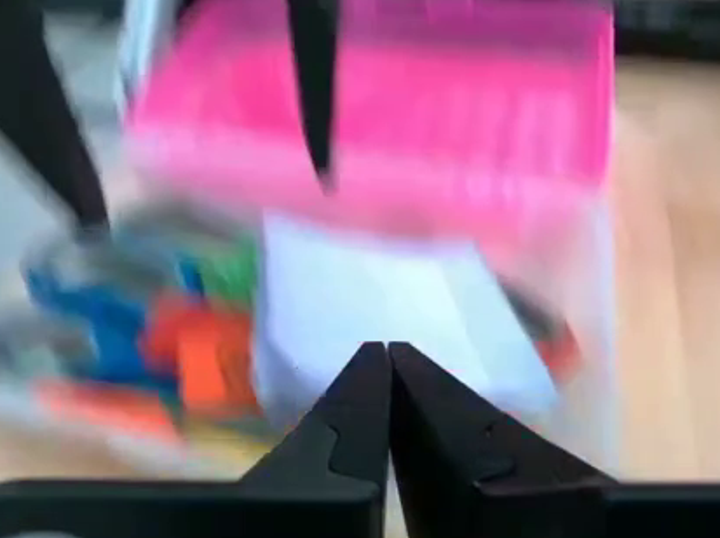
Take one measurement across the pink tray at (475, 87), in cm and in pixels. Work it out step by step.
Actual size ≈ 22.0 cm
Opposite edges: (139, 100), (609, 116)
Size in the image = √((609 − 139)² + (116 − 100)²) = 470 px
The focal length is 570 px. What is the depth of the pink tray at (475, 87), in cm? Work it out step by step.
Distance from the camera = focal length × actual size / size in the image = 570 × 22.0 / 470 = 26.7 cm
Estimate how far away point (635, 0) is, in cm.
35.2
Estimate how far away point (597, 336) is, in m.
0.200
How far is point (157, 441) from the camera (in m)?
0.150
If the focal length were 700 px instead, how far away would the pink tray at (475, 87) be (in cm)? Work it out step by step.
Distance from the camera = focal length × actual size / size in the image = 700 × 22.0 / 470 = 32.8 cm
